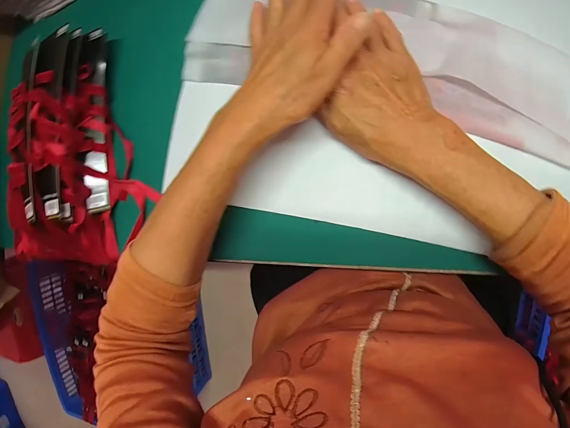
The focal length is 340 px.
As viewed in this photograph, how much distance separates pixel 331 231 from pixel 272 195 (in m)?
0.061

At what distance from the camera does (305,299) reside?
14.84 inches

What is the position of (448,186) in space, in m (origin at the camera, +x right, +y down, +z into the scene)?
(0.113, -0.022, 0.219)

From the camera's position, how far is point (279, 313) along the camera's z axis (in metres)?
0.387

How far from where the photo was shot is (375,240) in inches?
10.95

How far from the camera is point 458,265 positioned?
0.866ft

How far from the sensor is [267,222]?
0.988 feet

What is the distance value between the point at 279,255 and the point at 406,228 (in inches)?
4.43

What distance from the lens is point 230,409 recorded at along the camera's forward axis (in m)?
0.201

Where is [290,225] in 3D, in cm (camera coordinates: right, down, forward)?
(0.5, 1.0, 29.6)

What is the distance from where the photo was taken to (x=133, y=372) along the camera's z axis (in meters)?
0.205

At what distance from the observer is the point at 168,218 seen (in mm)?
233

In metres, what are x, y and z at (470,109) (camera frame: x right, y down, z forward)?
(0.150, -0.094, 0.247)

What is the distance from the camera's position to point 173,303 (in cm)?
24.0
